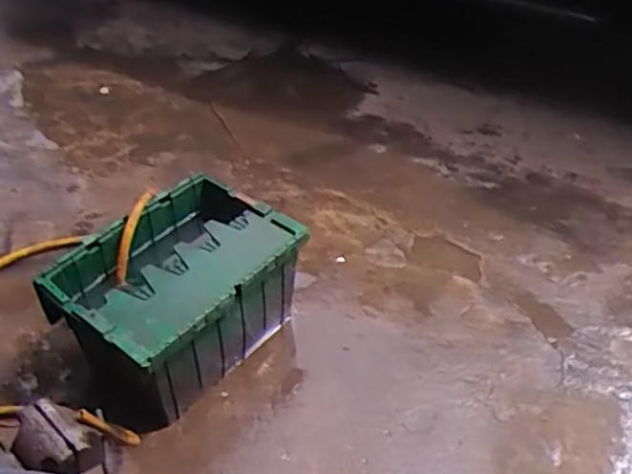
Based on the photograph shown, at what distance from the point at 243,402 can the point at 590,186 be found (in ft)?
5.74

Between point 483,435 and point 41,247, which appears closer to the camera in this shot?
point 483,435

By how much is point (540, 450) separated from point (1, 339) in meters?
1.64

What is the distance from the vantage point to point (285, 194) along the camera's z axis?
2.58m

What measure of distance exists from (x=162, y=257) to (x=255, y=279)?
456 mm

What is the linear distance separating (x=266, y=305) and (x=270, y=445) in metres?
0.38

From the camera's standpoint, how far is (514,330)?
2030 millimetres

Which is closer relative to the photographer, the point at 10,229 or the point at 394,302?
the point at 394,302

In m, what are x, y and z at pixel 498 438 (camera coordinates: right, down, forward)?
(0.485, 0.533, 1.725)

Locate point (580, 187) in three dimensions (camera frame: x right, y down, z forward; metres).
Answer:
(1.095, -0.203, 2.686)

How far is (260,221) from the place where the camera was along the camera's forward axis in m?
1.88

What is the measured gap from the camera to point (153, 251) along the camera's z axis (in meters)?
1.97

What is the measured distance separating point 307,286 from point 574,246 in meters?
0.97

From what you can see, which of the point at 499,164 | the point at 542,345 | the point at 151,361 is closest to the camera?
the point at 151,361

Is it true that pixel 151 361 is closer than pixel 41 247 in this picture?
Yes

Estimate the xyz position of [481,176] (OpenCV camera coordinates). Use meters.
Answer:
(0.696, -0.255, 2.732)

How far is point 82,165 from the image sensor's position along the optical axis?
2.78 meters

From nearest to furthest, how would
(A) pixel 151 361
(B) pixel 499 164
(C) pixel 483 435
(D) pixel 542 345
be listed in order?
(A) pixel 151 361 → (C) pixel 483 435 → (D) pixel 542 345 → (B) pixel 499 164

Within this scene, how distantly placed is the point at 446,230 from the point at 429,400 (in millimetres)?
803

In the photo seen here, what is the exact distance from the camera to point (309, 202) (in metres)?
2.52

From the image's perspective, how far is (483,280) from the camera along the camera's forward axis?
2.23m

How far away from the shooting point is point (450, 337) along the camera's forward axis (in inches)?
78.73

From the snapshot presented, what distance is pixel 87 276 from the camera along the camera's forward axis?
1801 millimetres
